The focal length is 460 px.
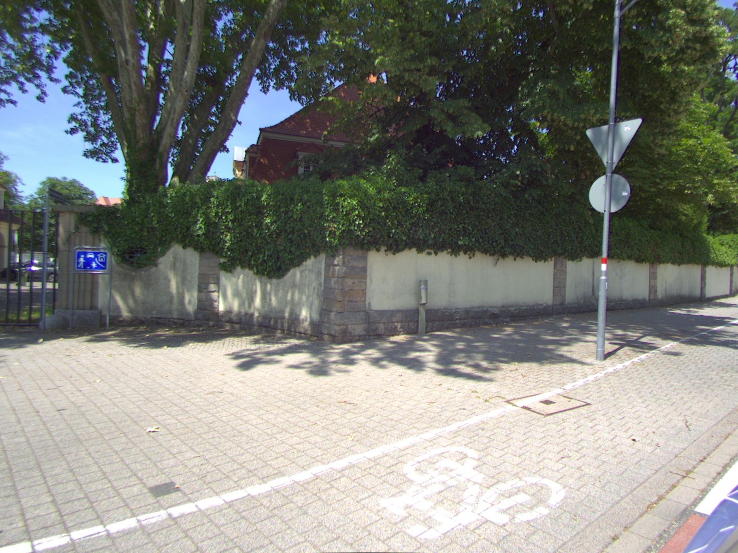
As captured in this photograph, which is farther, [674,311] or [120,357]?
[674,311]

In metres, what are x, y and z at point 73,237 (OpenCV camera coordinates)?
(-7.11, -0.90, 11.03)

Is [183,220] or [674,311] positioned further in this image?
[674,311]

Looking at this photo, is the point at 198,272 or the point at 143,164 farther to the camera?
the point at 143,164

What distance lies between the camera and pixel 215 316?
1089 cm

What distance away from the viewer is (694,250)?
17474 millimetres

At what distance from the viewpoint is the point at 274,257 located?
991 cm

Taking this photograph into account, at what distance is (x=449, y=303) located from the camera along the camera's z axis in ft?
32.9

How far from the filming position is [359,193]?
8.56 meters

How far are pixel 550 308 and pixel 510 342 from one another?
4.03 metres

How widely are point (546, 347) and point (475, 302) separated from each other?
8.76 ft

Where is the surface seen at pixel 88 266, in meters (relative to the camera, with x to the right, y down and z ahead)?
(-6.30, -0.21, 10.32)

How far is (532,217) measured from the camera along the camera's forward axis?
10.9m

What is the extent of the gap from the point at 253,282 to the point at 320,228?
2.72 m

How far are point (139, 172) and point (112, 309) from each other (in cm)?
440

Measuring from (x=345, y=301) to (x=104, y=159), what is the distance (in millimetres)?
15165

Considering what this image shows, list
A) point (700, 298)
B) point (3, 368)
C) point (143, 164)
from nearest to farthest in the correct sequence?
point (3, 368)
point (143, 164)
point (700, 298)

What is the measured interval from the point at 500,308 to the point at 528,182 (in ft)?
10.6

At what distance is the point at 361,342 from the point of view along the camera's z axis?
331 inches

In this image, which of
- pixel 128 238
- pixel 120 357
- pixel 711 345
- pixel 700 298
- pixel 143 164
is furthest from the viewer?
pixel 700 298

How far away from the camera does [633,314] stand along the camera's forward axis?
12368 millimetres

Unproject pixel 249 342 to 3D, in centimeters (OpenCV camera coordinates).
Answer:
(-224, 120, 864)

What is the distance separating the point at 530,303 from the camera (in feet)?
37.6
